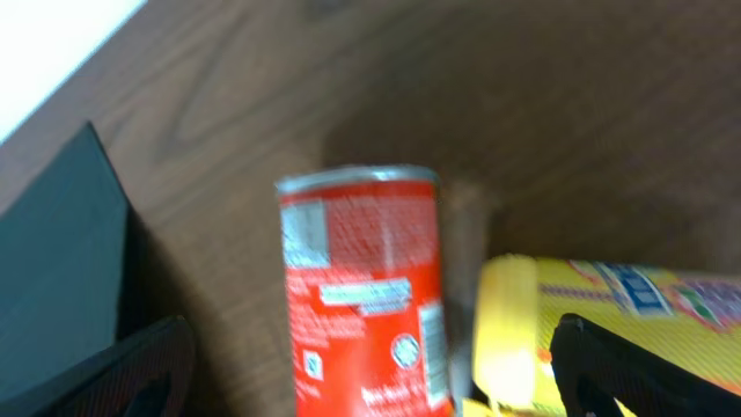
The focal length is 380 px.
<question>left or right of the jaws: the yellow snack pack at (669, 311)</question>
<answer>From what I can see, right.</answer>
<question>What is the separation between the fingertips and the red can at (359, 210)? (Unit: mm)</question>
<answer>It measures 52mm.</answer>
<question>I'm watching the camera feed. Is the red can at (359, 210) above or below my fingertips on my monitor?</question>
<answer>In the camera image, the red can at (359, 210) is above the fingertips.</answer>
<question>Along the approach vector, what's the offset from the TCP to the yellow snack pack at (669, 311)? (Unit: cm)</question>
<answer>Around 2.2cm forward.</answer>
